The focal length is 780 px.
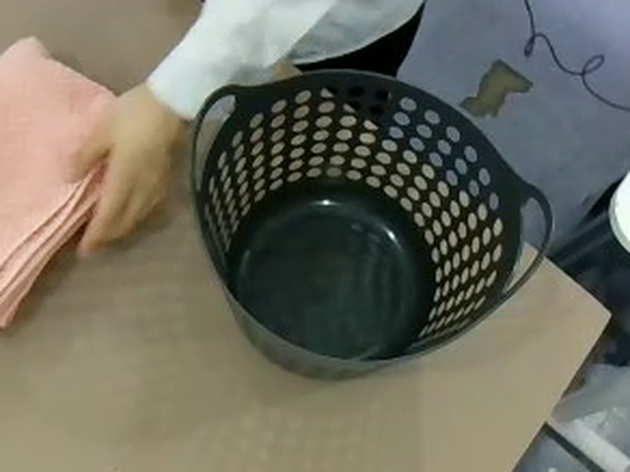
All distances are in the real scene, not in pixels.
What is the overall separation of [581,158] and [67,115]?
4.955ft

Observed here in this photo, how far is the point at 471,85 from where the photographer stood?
1939 millimetres

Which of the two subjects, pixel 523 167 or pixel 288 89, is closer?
pixel 288 89

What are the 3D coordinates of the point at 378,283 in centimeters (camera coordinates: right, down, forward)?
(6.3, 4.6, 76.6)

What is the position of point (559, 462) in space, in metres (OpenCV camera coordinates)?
(0.552, 0.501, 1.638)

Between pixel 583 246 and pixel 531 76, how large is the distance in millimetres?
601

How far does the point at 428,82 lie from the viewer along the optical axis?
192.2cm

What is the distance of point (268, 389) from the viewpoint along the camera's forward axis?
72.3cm

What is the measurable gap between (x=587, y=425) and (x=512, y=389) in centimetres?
103.6

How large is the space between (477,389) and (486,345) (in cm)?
4.6

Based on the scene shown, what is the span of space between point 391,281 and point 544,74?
141.2cm

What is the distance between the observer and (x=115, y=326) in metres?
0.72

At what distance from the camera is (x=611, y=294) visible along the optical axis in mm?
1628

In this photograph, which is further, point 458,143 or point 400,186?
point 400,186

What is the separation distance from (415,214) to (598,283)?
1008mm

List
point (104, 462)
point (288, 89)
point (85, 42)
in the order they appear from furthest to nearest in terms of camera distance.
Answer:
point (85, 42), point (104, 462), point (288, 89)

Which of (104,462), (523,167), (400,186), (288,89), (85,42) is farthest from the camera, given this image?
(523,167)

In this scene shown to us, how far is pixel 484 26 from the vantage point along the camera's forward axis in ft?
6.59

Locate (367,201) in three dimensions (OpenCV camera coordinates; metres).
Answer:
(0.052, -0.035, 0.773)

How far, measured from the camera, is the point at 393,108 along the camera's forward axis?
25.83 inches

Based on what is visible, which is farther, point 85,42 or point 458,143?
point 85,42

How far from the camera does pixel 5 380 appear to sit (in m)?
0.69

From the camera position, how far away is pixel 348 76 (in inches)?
24.56
